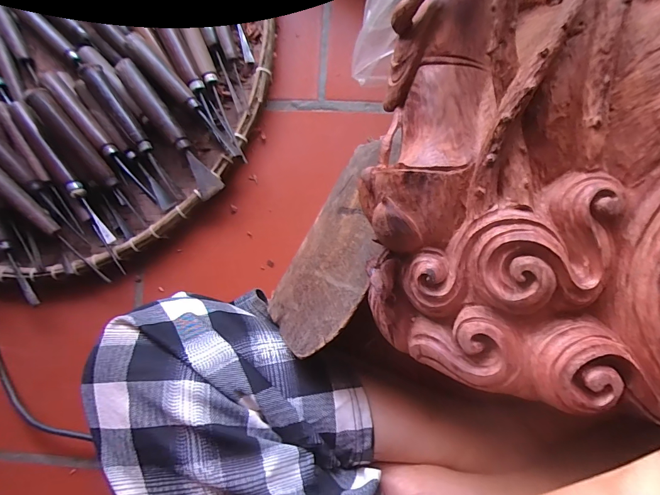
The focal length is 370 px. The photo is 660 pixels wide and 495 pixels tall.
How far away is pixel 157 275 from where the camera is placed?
16.16 inches

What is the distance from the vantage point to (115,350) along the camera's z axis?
28.1 cm

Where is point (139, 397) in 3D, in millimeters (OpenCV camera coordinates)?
(-136, 108, 264)

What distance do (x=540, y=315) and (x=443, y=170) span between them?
90 mm

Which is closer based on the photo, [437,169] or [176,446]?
[437,169]

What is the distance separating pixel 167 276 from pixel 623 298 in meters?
0.398

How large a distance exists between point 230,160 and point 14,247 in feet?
0.809

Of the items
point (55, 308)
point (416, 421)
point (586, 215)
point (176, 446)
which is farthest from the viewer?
point (55, 308)

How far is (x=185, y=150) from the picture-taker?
0.390 metres

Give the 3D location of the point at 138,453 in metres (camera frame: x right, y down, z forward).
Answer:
(-0.135, 0.146, 0.261)

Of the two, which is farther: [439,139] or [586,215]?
[439,139]

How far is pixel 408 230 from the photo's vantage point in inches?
8.09

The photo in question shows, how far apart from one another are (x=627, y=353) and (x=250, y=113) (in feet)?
1.211

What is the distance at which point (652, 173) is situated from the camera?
0.561 ft

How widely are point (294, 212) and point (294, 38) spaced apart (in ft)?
0.639

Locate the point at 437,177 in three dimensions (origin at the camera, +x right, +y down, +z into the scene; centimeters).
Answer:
(5.7, -3.7, 19.6)

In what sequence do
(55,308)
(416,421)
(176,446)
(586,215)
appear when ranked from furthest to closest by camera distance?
(55,308), (416,421), (176,446), (586,215)

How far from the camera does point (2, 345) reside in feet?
1.352

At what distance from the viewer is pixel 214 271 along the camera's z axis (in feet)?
1.357

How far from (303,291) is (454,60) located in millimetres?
203

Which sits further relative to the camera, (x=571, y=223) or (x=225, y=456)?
(x=225, y=456)

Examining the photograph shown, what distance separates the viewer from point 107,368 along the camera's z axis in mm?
277

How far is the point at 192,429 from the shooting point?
0.258 meters
